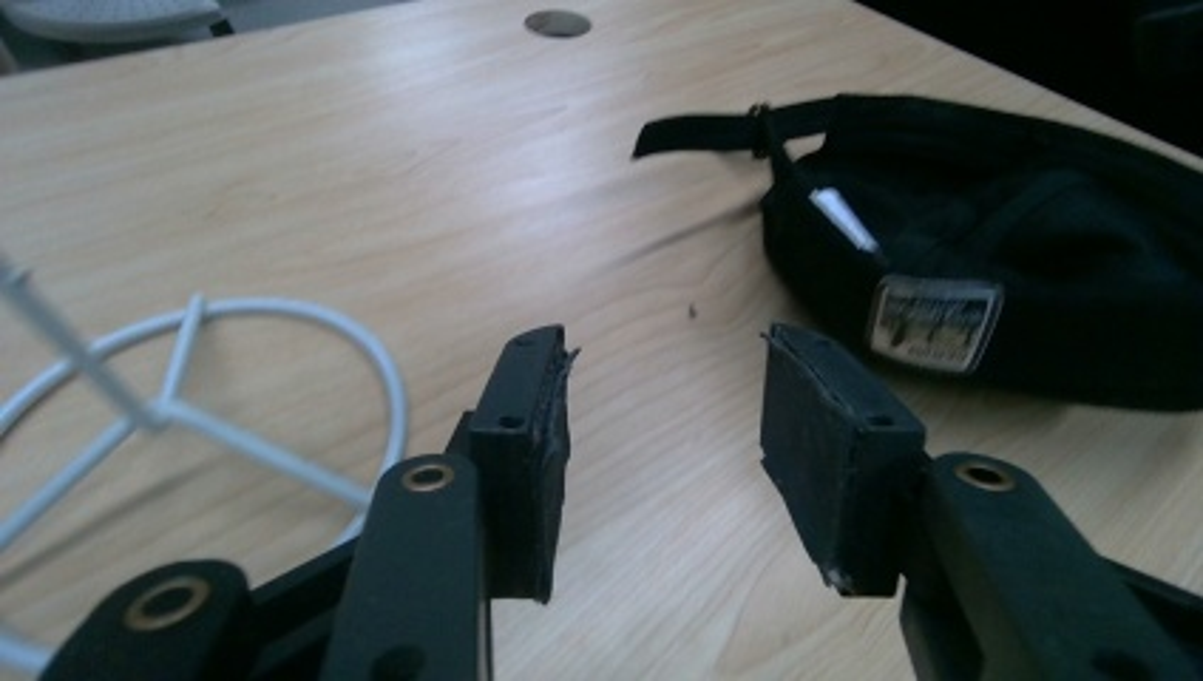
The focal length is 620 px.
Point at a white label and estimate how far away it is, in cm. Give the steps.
Position in the image: (934, 316)
Edges: (873, 315), (991, 330)
Size in pixels = sqrt((991 - 873)**2 + (330 - 315)**2) = 119 px
Physical size ~ 3.6 cm
Distance = focal length * physical size / size in pixels = 620 * 3.6 / 119 = 18.8 cm
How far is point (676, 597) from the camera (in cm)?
18.4
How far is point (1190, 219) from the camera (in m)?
0.246
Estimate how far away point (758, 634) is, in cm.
17.9
